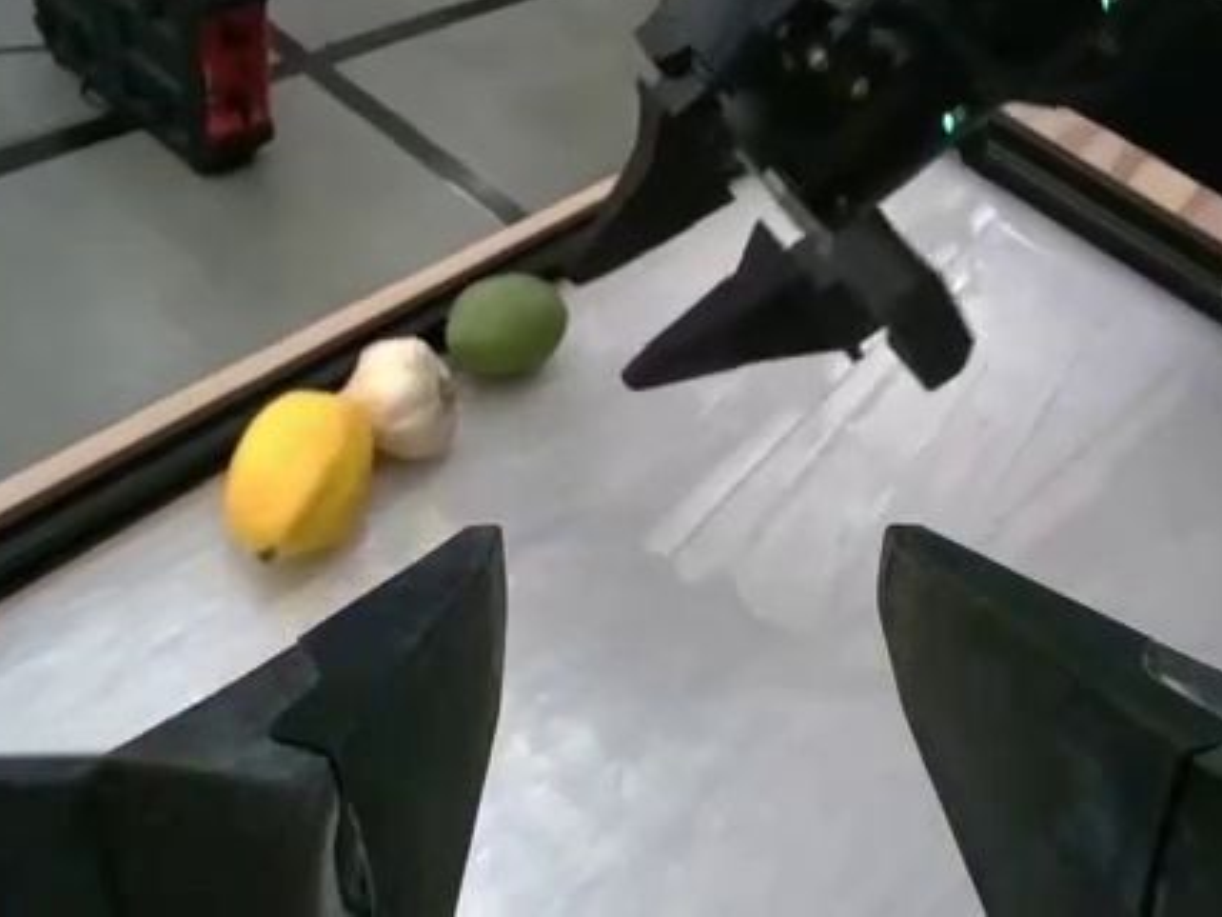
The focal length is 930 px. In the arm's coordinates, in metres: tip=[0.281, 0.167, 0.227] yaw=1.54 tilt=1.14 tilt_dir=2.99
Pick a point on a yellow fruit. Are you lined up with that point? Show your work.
Yellow fruit: pixel (298, 478)
Where the gripper would land if lowered vertically: below the picture
Error right in the picture ~ -0.077 m
Error up in the picture ~ 0.144 m
Picture right, in the arm's axes = (cos(yaw), sin(yaw)) = (cos(1.54), sin(1.54)) = (0.031, 1.000)
Picture up, in the arm's axes = (-sin(yaw), cos(yaw)) = (-1.000, 0.031)
Move = error right * picture right + error up * picture up = -0.077 * (0.031, 1.000) + 0.144 * (-1.000, 0.031) = (-0.146, -0.073) m
New position = tip + move = (0.281, 0.167) + (-0.146, -0.073) = (0.135, 0.094) m
Length of the move = sqrt((-0.146)**2 + (-0.073)**2) = 0.163 m
Lined up (within 0.02 m)? 0.163 >= 0.02, so no
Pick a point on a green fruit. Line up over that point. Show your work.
Green fruit: pixel (506, 318)
Where the gripper would land if lowered vertically: below the picture
Error right in the picture ~ -0.013 m
Error up in the picture ~ 0.250 m
Picture right, in the arm's axes = (cos(yaw), sin(yaw)) = (cos(1.54), sin(1.54)) = (0.031, 1.000)
Picture up, in the arm's axes = (-sin(yaw), cos(yaw)) = (-1.000, 0.031)
Move = error right * picture right + error up * picture up = -0.013 * (0.031, 1.000) + 0.250 * (-1.000, 0.031) = (-0.250, -0.005) m
New position = tip + move = (0.281, 0.167) + (-0.250, -0.005) = (0.031, 0.162) m
Length of the move = sqrt((-0.250)**2 + (-0.005)**2) = 0.250 m
Lined up to begin with (within 0.02 m)? 0.250 >= 0.02, so no
